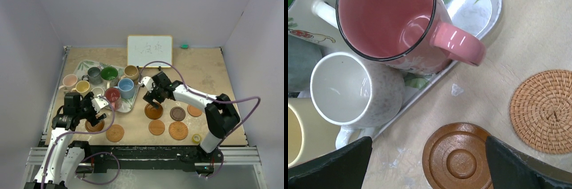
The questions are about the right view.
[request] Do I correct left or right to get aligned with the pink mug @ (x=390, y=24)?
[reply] left
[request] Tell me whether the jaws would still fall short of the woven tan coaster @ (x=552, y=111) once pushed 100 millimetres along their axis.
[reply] No.
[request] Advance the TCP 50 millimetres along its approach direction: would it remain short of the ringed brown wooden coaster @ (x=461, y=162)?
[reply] No.
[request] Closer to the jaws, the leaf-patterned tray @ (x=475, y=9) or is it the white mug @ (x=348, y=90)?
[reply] white mug
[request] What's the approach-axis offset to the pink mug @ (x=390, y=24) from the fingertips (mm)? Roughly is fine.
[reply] 138
